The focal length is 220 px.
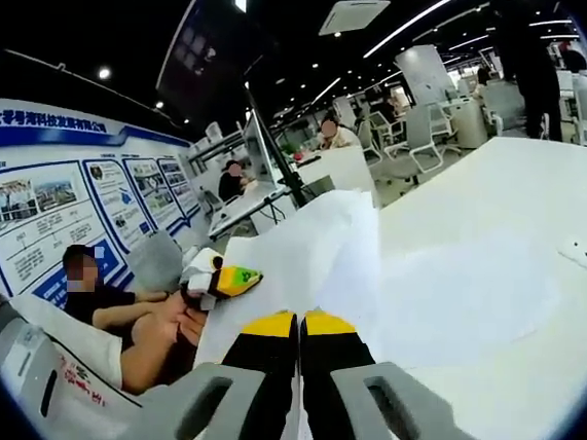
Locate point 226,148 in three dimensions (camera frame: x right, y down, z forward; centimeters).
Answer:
(-143.5, -152.1, 429.9)

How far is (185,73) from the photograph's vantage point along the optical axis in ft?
1.97

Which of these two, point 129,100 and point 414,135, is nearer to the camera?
point 414,135

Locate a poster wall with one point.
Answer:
(60,207)

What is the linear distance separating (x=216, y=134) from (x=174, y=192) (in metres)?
1.74

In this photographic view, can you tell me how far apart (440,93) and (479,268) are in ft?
18.23

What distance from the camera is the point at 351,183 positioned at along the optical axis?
1955mm

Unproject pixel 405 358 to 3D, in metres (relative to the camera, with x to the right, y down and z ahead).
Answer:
(0.124, 0.157, 0.182)

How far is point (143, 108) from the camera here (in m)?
2.56

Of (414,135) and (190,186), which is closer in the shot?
(414,135)

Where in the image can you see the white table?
(503, 186)

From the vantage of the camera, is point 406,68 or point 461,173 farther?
point 406,68

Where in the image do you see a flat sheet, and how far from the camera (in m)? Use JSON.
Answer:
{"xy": [463, 295], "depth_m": 0.205}

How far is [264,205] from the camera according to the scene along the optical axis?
2.000 ft

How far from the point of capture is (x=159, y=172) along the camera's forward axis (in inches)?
113.17

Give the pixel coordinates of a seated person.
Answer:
(102, 298)

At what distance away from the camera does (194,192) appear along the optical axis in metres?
4.05

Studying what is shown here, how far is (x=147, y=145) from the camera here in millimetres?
2695

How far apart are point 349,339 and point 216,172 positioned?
4520 mm

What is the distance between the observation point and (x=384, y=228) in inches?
17.74

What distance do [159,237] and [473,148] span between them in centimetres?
401.5
